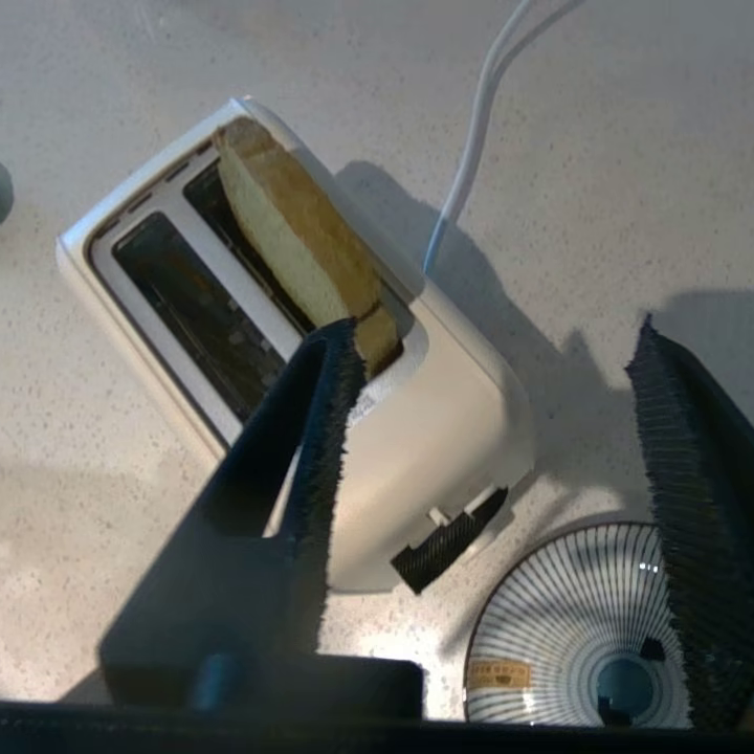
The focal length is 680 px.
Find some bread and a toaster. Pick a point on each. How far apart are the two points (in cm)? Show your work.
Bread: pixel (314, 252), depth ≈ 22.3 cm
Toaster: pixel (202, 320), depth ≈ 29.7 cm
Gap across the image ≈ 6.5 cm
Depth gap = 29.7 - 22.3 = 7.4 cm
Straight-line distance = sqrt(gap across the image^2 + depth gap^2) = sqrt(6.5^2 + 7.4^2) = 9.8 cm
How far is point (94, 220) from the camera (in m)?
0.305
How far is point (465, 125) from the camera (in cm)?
48.2
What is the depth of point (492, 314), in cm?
44.6
